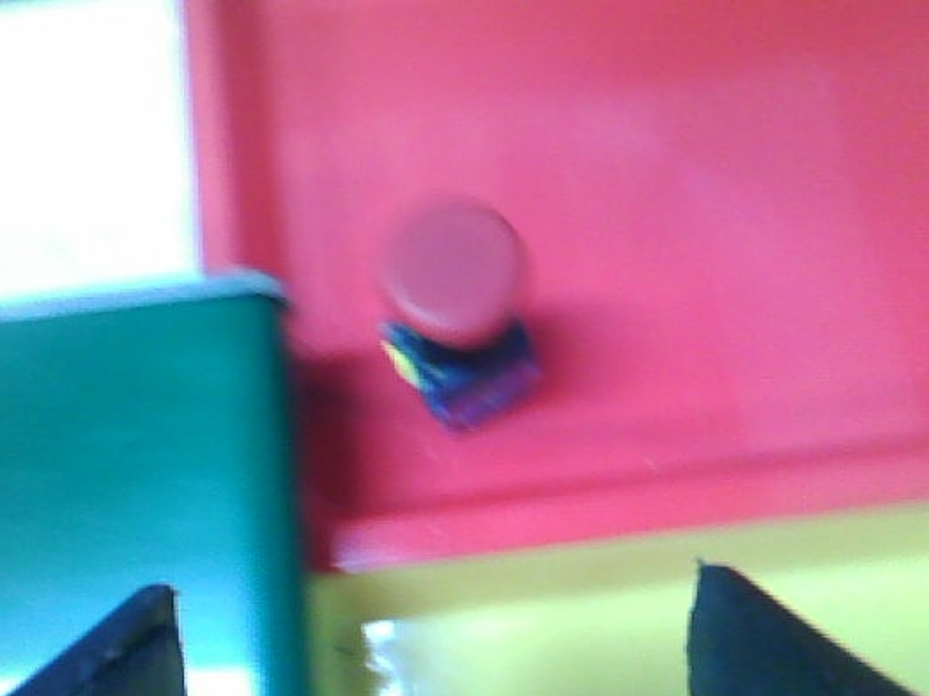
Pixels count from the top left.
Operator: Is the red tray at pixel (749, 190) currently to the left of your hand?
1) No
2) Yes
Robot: 1)
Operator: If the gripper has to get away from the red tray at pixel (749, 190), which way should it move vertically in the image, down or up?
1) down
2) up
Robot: 1)
